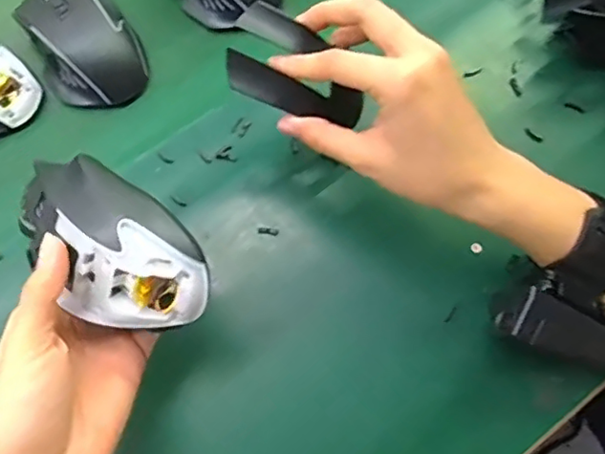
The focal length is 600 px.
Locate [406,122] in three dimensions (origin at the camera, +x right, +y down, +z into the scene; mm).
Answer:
(52, -53, 307)

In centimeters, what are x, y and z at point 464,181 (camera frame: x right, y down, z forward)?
(8.4, -2.4, 32.2)

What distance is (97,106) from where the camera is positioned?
1.399 feet

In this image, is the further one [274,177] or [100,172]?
[274,177]

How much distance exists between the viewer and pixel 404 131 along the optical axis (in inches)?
12.23

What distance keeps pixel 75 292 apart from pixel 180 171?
142mm

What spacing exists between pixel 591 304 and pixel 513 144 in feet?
0.45

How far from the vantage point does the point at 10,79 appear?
0.41 m

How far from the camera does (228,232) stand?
39.6 cm

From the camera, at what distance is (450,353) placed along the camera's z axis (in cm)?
38.7

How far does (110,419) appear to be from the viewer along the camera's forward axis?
0.943 feet

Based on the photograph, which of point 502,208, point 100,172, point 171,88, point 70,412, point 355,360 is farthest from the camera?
point 171,88

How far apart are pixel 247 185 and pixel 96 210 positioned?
145 millimetres

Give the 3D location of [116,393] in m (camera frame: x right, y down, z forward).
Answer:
(-0.094, 0.084, 0.296)

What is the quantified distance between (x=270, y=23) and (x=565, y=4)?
0.755ft

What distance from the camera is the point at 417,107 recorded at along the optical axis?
0.30m

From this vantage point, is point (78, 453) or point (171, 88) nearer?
point (78, 453)

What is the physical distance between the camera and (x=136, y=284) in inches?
11.14

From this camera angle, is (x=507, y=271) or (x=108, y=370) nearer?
(x=108, y=370)

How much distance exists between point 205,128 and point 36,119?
0.425ft

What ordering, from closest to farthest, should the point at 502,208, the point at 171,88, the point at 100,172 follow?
the point at 100,172 < the point at 502,208 < the point at 171,88

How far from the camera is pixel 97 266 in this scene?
27.9cm

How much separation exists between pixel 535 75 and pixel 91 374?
1.195ft
